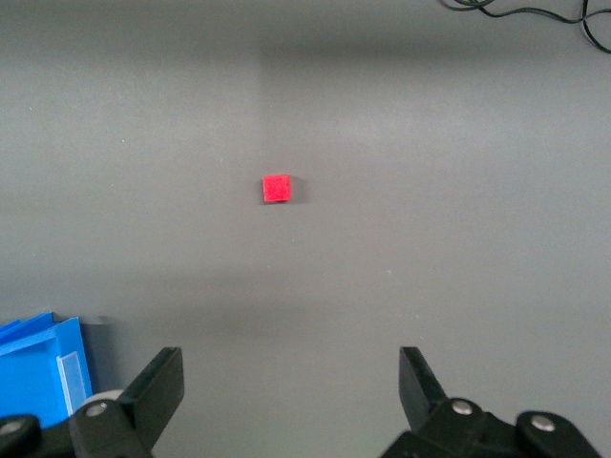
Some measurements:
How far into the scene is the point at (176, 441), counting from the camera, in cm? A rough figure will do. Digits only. 65
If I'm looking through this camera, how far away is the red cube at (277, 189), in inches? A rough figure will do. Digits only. 21
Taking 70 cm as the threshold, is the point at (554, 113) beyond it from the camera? no
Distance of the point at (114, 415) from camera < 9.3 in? yes
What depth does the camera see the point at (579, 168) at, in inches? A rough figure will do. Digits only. 21
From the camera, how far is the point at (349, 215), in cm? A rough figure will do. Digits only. 57
